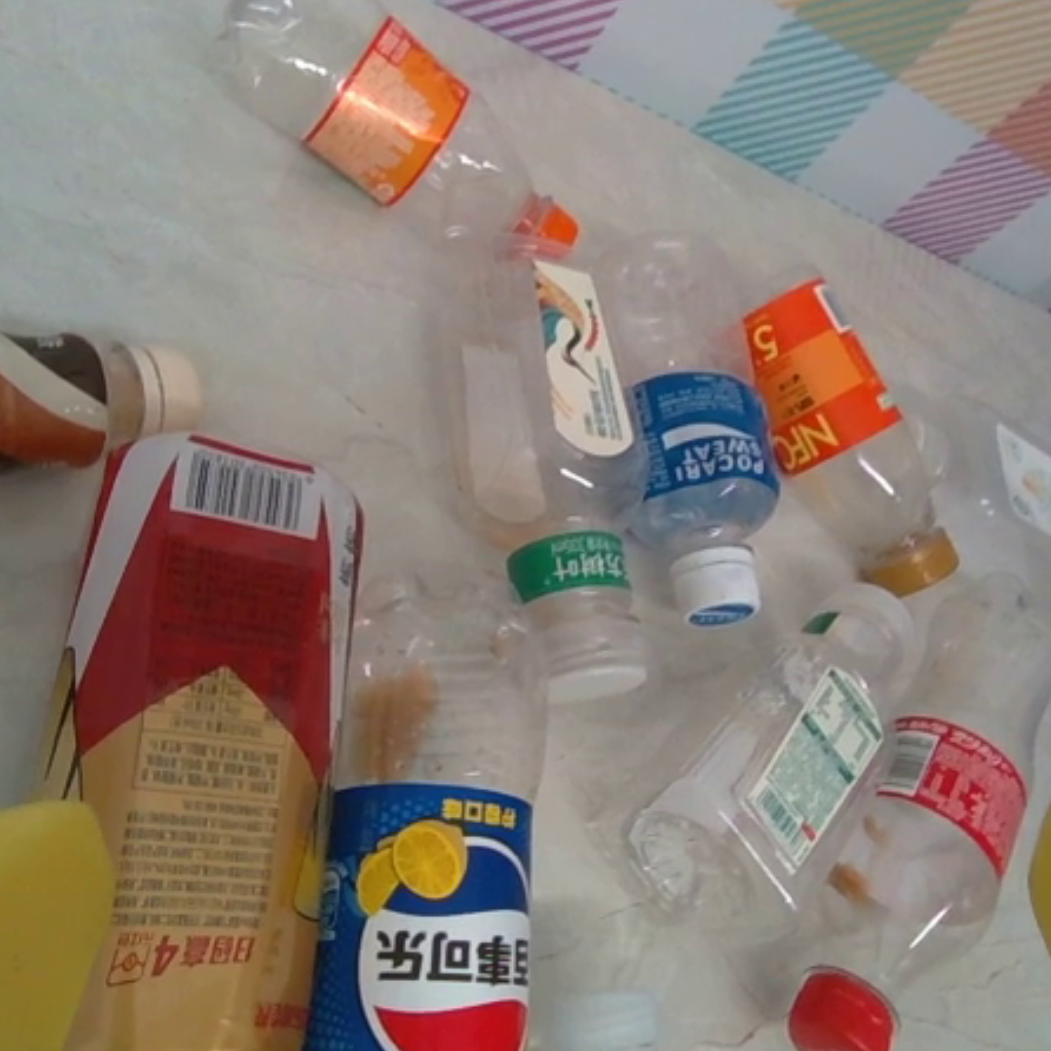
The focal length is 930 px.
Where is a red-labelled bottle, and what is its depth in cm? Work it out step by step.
Location: (210, 710)
Edges: (50, 736), (331, 770)
Size in pixels = √((331 − 50)² + (770 − 736)²) = 283 px
Physical size ≈ 5.9 cm
Distance = focal length × physical size / size in pixels = 930 × 5.9 / 283 = 19.4 cm
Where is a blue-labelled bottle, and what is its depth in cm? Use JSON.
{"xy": [448, 924], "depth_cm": 21.0}
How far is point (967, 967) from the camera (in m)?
0.375
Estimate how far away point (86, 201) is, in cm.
30.9
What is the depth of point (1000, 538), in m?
0.458
